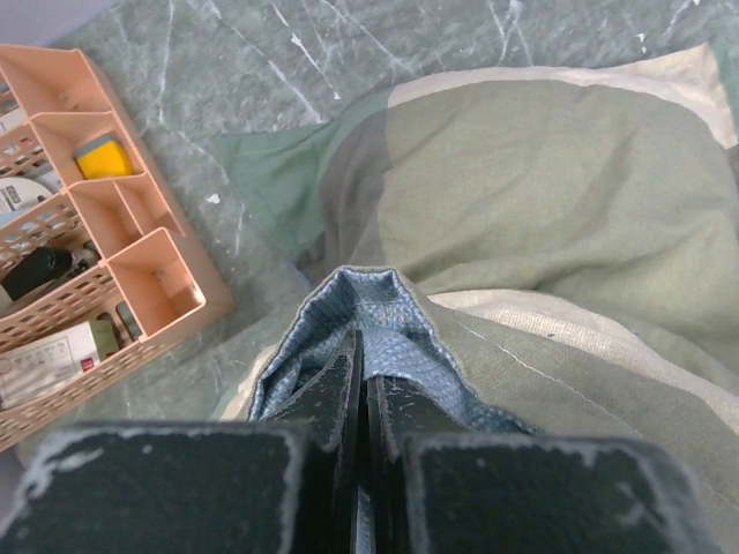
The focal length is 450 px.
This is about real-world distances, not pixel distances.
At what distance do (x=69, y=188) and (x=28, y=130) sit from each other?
8.2 cm

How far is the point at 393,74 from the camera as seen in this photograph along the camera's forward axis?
20.11 inches

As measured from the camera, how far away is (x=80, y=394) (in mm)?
460

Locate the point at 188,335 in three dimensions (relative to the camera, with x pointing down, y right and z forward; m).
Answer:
(0.059, -0.192, 0.482)

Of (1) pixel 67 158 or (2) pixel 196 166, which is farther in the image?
(2) pixel 196 166

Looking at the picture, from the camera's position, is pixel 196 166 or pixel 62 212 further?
pixel 196 166

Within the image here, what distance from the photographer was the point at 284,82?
20.22 inches

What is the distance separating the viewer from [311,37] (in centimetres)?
51.7

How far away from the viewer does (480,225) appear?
1.191 ft

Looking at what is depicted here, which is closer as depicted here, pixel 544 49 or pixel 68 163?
pixel 68 163

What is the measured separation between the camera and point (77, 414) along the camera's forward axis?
485mm

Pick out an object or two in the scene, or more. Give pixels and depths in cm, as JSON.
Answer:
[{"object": "pillowcase", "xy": [532, 174], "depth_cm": 35.9}]

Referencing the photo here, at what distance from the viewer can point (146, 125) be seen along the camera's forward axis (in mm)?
513

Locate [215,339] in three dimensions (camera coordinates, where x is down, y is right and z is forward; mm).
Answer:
(65, -166, 489)

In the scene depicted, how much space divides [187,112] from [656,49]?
537mm

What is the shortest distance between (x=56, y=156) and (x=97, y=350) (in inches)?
7.59

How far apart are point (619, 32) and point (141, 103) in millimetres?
552

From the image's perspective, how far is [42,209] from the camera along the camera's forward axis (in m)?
0.424
